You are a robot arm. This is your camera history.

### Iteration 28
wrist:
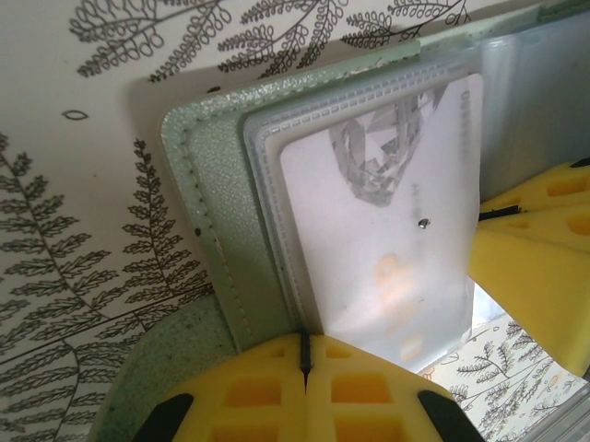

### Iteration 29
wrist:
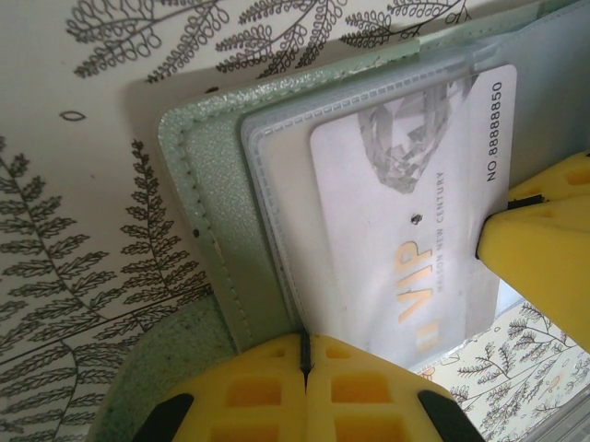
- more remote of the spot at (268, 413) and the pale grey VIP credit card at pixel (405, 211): the pale grey VIP credit card at pixel (405, 211)
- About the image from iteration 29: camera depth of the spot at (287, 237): 7.5 centimetres
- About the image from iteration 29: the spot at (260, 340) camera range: 8.5 centimetres
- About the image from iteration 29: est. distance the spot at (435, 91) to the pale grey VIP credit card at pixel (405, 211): 2.8 centimetres
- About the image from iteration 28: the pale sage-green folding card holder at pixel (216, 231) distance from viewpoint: 7.1 centimetres
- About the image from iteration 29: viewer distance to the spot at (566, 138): 11.5 centimetres
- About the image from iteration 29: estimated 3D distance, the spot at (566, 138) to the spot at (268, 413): 12.2 centimetres
